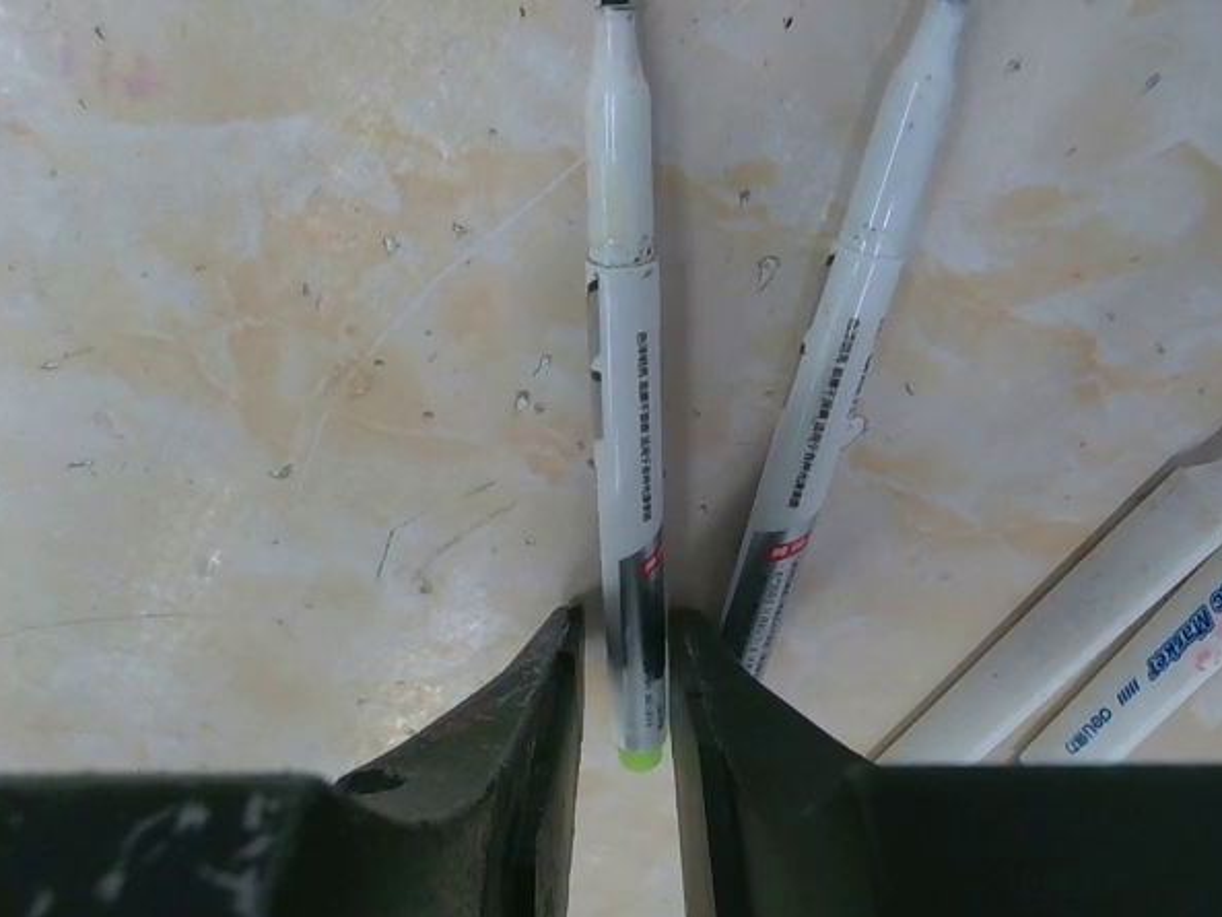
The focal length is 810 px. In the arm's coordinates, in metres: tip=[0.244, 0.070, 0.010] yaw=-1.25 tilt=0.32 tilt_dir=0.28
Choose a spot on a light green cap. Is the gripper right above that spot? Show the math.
Light green cap: pixel (635, 761)
Going straight down, the gripper lands at: (630, 610)
Error right in the picture ≈ 0.001 m
Error up in the picture ≈ -0.031 m
Picture right, in the arm's axes = (cos(yaw), sin(yaw)) = (cos(-1.25), sin(-1.25)) = (0.315, -0.949)
Picture up, in the arm's axes = (-sin(yaw), cos(yaw)) = (0.949, 0.315)
Move = error right × picture right + error up × picture up = 0.001 × (0.315, -0.949) + (-0.031) × (0.949, 0.315) = (-0.029, -0.011) m
Target = tip + move = (0.244, 0.070) + (-0.029, -0.011) = (0.215, 0.059) m
Length of the move = √((-0.029)² + (-0.011)²) = 0.031 m
Lined up (within 0.02 m)? 0.031 ≥ 0.02, so no
